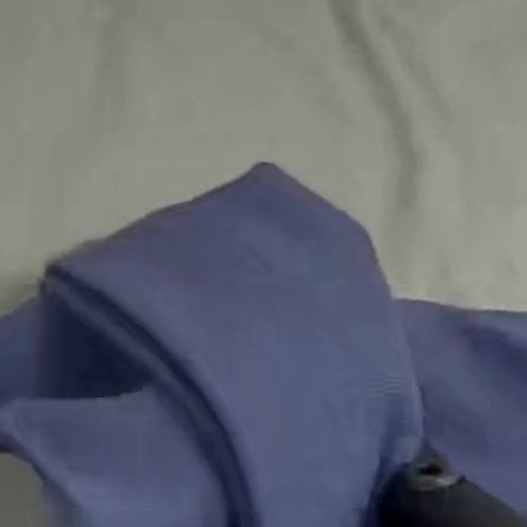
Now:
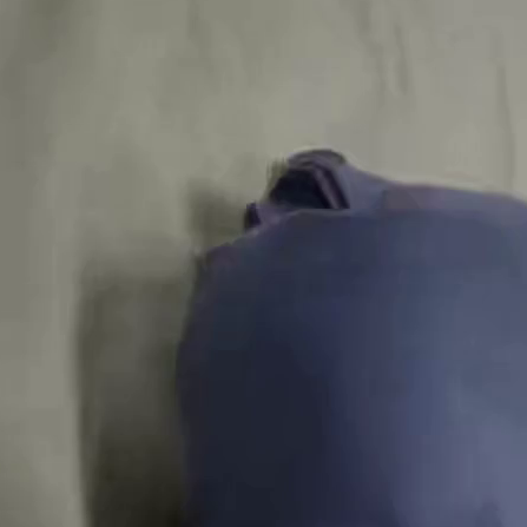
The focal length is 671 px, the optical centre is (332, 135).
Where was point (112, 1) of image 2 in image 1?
[380, 168]
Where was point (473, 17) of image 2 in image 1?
out of view
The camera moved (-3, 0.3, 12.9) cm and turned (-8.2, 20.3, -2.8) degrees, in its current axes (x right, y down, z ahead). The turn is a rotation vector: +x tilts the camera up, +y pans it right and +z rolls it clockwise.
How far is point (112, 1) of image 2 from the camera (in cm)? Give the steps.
In image 1: (380, 168)
Lens distortion: too large to triangulate
Depth ≈ 14.6 cm
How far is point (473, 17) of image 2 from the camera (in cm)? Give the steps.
In image 1: out of view, so can't triangulate
Depth ≈ 30.5 cm
